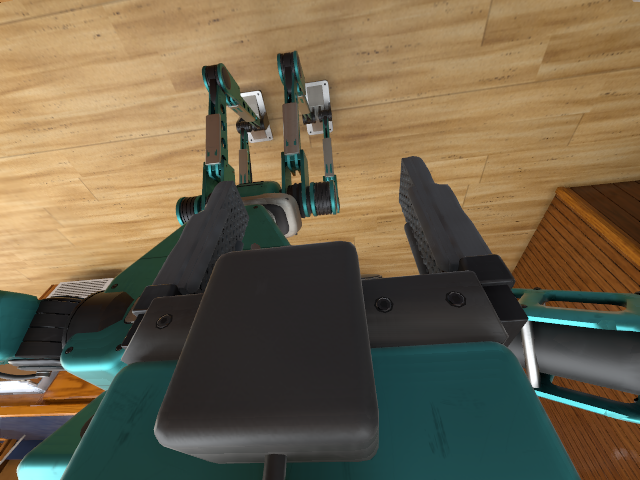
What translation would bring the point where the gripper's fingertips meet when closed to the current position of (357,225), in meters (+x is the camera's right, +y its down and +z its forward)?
(0.227, -0.058, 1.447)

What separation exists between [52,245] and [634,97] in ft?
10.500

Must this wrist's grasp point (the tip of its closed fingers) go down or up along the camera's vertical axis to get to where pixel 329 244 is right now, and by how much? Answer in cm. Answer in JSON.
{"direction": "down", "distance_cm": 3.0}

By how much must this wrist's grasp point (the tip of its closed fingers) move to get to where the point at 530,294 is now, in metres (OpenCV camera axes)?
(0.179, 0.075, 0.069)

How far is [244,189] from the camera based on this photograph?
60.9 centimetres

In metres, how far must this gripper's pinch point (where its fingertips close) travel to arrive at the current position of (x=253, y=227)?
0.309

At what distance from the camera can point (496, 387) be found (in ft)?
0.168

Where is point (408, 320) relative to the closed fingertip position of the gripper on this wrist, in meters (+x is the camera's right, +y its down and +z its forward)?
(0.022, 0.049, -0.091)

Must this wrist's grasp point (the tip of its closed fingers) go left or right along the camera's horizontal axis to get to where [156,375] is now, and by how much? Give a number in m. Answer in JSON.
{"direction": "left", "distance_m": 0.038}

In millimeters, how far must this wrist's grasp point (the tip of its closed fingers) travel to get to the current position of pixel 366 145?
1205

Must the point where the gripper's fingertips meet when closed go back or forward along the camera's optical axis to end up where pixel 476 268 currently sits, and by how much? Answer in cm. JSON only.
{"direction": "back", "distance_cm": 7.4}

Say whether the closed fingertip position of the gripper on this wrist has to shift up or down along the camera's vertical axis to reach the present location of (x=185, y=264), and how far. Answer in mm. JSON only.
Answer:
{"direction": "down", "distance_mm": 39}

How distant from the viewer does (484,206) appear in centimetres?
149.7

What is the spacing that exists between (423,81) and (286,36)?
1.847 ft

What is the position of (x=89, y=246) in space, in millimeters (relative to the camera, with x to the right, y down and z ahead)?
(-1518, 43, 1750)

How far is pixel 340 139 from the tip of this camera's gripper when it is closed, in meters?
1.179

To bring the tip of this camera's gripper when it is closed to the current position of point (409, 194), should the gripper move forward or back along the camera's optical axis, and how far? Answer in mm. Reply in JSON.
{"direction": "back", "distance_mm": 35}

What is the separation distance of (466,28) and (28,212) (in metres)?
2.399

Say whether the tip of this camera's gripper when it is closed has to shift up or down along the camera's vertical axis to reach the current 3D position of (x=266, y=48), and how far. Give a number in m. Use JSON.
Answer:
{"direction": "up", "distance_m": 0.698}

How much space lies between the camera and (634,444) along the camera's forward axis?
3.729 ft
